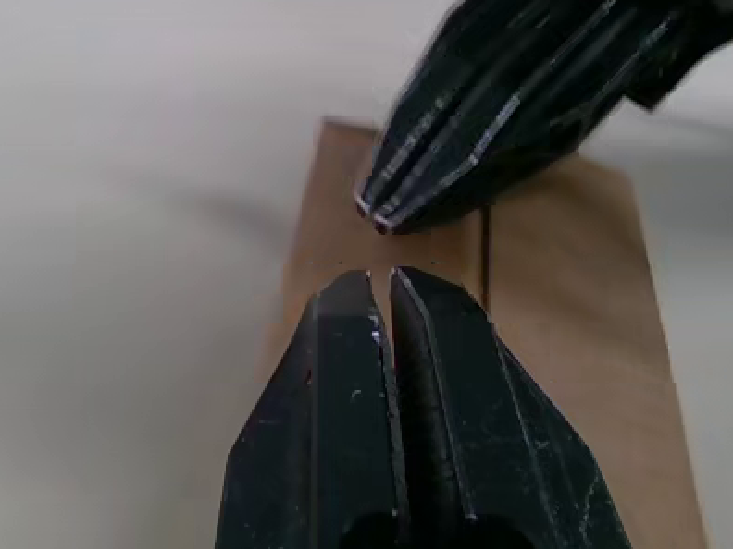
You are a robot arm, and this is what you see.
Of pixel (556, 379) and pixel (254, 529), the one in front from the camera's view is pixel (254, 529).
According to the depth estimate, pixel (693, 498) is 11.6 cm from the camera.
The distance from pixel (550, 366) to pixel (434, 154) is 3.9 cm.
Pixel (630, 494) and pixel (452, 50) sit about 7.6 cm from each other.
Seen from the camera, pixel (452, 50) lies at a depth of 12.5 cm.
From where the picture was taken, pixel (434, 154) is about 11.8 cm away.
